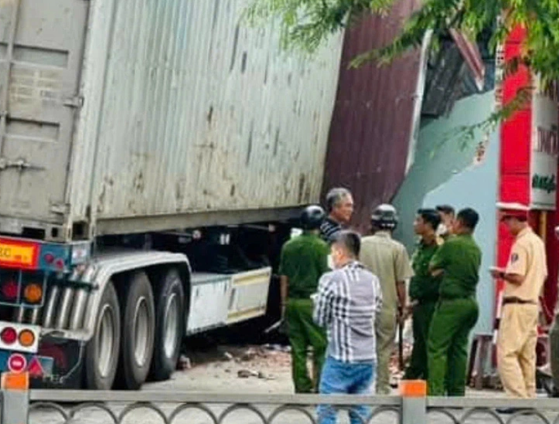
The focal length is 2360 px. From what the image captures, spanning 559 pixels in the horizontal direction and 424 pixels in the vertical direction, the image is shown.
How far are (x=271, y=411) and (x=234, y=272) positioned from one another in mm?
13948

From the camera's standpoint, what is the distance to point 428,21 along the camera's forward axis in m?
17.4

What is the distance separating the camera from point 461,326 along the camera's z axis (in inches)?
716

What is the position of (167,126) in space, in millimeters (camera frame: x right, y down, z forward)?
(-923, -707, 19441)

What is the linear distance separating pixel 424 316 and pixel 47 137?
12.6 feet

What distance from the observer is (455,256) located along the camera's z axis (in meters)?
18.0

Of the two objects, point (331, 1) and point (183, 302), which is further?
point (183, 302)

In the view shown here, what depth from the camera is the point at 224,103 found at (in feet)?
69.5

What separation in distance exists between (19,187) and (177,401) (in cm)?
722

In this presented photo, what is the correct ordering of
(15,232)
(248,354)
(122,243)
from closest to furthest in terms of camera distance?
(15,232), (122,243), (248,354)

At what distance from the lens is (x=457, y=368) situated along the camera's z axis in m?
18.4

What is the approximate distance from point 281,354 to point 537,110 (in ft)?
16.9

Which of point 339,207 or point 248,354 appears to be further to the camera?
point 248,354

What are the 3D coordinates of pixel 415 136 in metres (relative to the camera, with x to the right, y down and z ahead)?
(1.52, -0.85, 26.37)

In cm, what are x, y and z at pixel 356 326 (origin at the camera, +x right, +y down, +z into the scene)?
(46, 67, 1388)

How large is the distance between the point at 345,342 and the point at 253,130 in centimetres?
871

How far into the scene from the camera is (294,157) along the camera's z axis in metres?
24.5

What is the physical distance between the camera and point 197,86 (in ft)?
66.2

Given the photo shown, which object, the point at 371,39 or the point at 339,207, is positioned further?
the point at 371,39

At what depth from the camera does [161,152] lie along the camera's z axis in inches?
764

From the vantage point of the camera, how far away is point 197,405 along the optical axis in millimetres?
9828

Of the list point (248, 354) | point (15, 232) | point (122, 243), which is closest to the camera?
point (15, 232)

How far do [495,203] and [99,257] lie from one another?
4.63m
